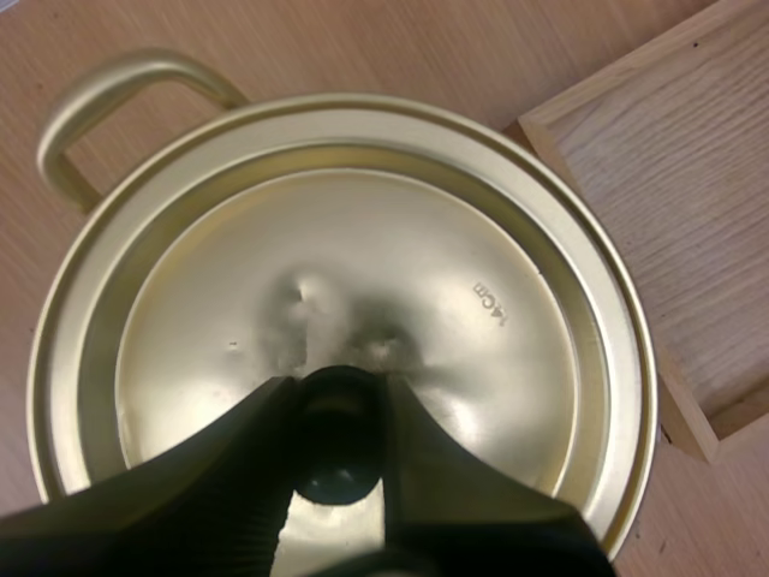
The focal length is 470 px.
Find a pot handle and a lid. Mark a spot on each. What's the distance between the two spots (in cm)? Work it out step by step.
Pot handle: pixel (105, 89), depth ≈ 10.6 cm
Lid: pixel (373, 233), depth ≈ 13.4 cm
Difference in the image plane ≈ 6.7 cm
Depth difference = 13.4 − 10.6 = 2.8 cm
Straight-line distance = √(difference in the image plane² + depth difference²) = √(6.7² + 2.8²) = 7.3 cm
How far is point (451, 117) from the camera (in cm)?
12.6
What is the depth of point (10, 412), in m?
0.20
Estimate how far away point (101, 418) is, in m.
0.13
